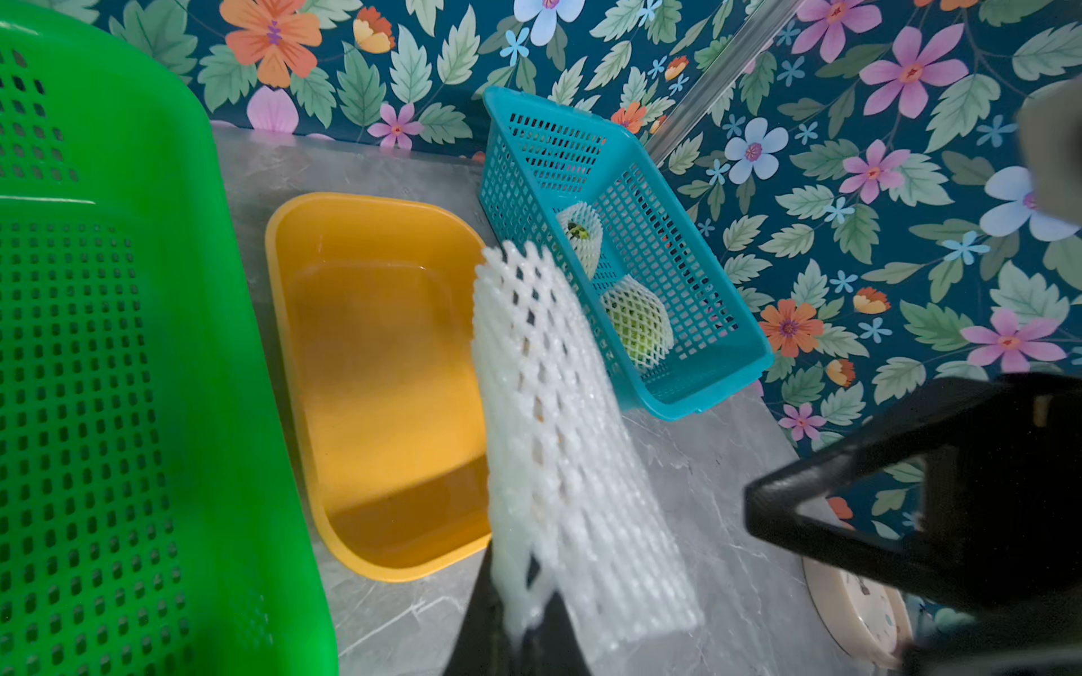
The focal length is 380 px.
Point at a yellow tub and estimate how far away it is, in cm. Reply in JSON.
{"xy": [373, 261], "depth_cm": 33.4}
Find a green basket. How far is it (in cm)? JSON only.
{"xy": [159, 573], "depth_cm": 18.8}
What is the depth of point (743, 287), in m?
0.65
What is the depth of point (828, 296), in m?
0.57
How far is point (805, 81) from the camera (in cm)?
53.4
